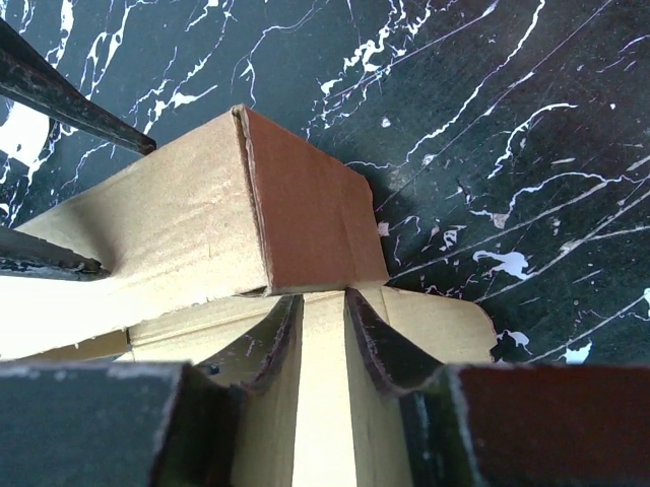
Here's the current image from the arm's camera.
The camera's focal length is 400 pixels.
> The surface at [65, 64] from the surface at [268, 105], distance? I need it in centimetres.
18.8 cm
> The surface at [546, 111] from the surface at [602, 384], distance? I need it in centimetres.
15.1 cm
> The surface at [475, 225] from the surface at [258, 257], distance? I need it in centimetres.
10.2 cm
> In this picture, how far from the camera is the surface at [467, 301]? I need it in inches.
6.5 in
